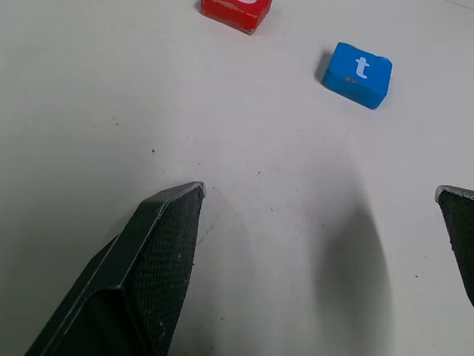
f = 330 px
From the lens, the blue block at pixel (358, 74) is about six inches away.
The distance of the blue block at pixel (358, 74) from the red block at pixel (234, 2) is about three inches.
